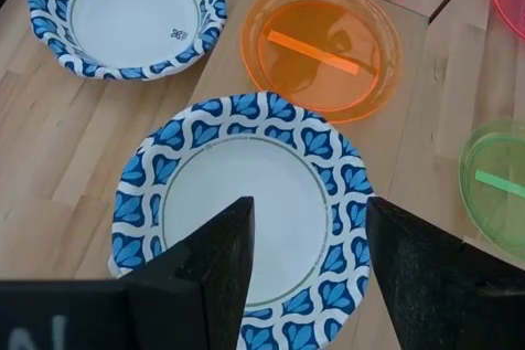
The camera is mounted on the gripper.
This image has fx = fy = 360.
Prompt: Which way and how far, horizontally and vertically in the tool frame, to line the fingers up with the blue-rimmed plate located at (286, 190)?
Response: 9 millimetres left, 69 millimetres down

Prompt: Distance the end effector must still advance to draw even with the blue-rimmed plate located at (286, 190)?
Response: 162 millimetres

